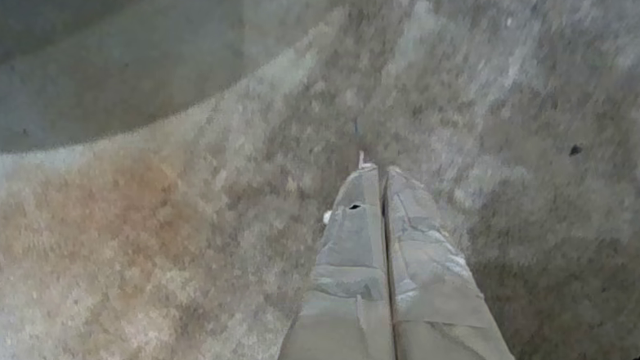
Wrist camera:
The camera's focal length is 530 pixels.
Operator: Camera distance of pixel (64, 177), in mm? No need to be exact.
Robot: 609mm
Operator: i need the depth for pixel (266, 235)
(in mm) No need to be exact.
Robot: 593mm
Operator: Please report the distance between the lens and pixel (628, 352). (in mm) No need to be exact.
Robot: 564mm
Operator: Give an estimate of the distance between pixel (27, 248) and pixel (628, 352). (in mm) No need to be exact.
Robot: 688mm
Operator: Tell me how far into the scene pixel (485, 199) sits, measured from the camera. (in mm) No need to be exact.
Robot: 591mm
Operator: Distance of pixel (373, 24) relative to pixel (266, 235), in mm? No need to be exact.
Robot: 273mm
